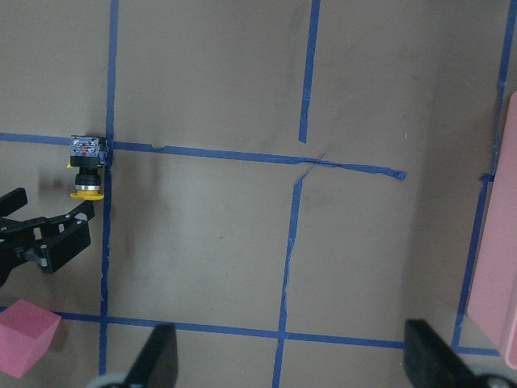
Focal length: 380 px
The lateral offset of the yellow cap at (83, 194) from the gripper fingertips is 228 mm left.
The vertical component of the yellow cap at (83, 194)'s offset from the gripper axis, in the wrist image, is 28 mm up.
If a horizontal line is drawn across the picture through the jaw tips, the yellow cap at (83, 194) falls above it.
